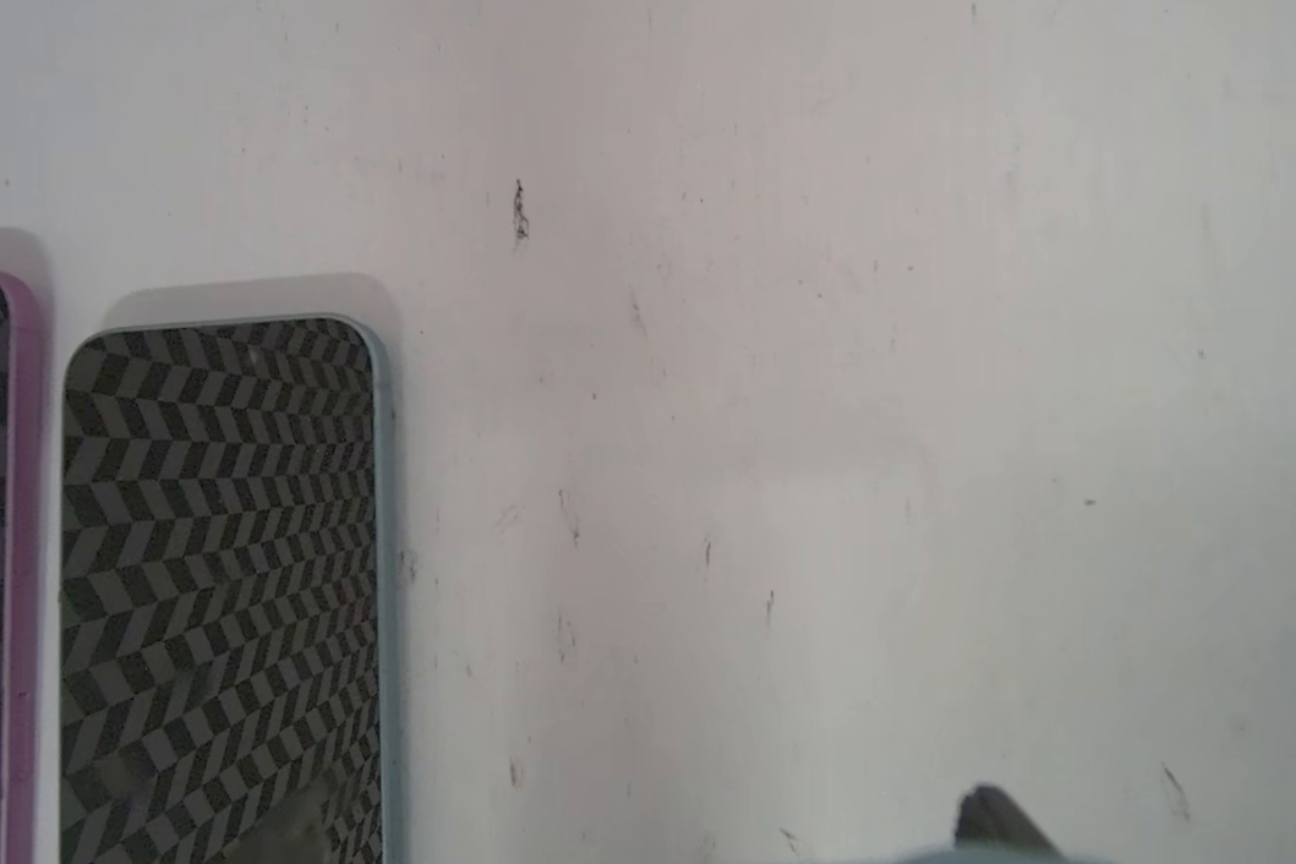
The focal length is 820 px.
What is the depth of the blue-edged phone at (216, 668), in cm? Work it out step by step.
Real span ~ 7.1 cm
Edge pixels: (60, 668), (378, 668)
Span in the image = 378 - 60 = 318 px
Depth = focal length * real span / span in the image = 820 * 7.1 / 318 = 18.3 cm
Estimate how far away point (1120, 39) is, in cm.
18.4
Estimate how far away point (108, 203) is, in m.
0.20
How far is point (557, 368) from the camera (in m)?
0.18
